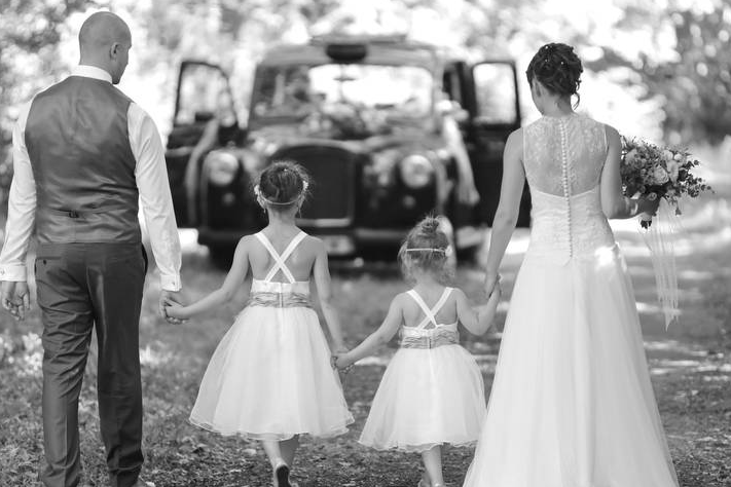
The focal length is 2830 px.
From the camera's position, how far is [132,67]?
129ft

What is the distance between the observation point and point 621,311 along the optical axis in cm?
1121

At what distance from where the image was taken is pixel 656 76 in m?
46.7

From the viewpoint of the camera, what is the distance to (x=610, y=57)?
1645 inches

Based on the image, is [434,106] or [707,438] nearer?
[707,438]

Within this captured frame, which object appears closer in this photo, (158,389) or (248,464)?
(248,464)

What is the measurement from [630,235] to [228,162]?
44.8ft

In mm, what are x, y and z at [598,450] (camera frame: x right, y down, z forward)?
(900, 799, 10920)

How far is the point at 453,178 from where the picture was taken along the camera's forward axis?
26539 millimetres

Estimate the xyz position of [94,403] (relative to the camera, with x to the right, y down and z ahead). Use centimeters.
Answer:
(-149, 88, 1553)

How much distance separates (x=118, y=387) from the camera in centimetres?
1178

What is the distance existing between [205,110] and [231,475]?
48.0ft

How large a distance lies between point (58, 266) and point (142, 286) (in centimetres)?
53

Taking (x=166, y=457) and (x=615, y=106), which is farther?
(x=615, y=106)

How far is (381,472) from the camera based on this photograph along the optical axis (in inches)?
527

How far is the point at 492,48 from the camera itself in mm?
42057

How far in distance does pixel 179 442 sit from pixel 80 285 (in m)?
2.89

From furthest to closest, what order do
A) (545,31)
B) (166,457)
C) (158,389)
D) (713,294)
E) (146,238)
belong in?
1. (545,31)
2. (146,238)
3. (713,294)
4. (158,389)
5. (166,457)

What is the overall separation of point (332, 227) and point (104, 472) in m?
13.9

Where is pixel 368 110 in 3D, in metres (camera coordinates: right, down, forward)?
(0.03, -1.30, 27.72)

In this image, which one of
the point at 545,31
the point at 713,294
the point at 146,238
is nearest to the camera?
the point at 713,294

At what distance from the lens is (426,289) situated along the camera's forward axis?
12.2 metres

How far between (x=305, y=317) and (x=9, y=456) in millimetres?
1592
